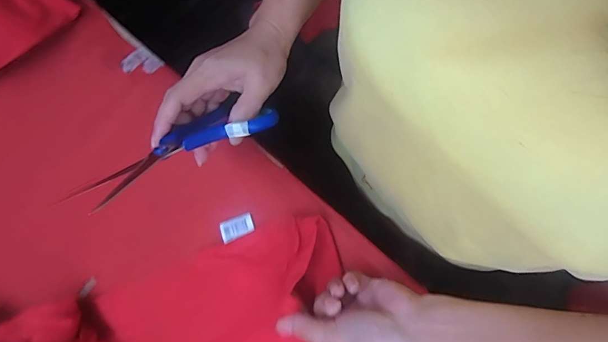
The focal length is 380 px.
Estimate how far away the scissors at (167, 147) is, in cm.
29.6
